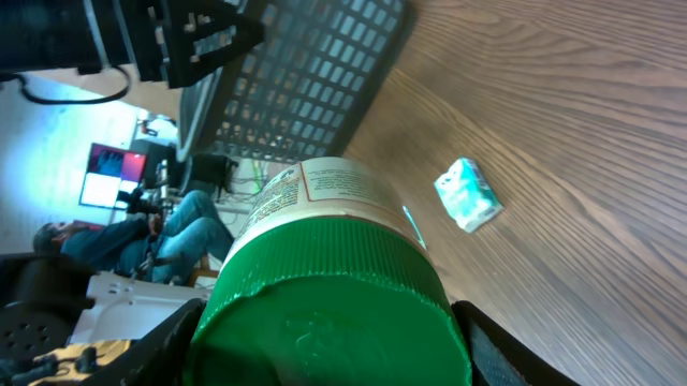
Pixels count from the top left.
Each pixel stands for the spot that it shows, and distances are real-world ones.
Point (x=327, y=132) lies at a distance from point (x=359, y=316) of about 0.578 m.
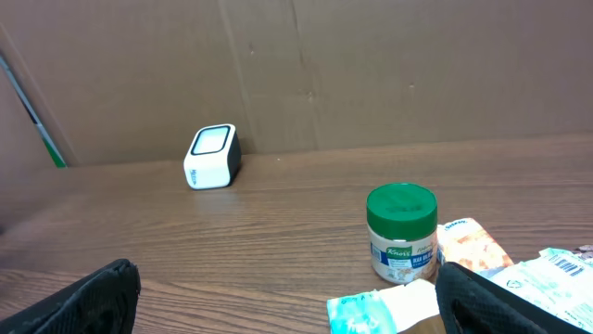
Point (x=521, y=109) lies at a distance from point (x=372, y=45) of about 0.274 m.
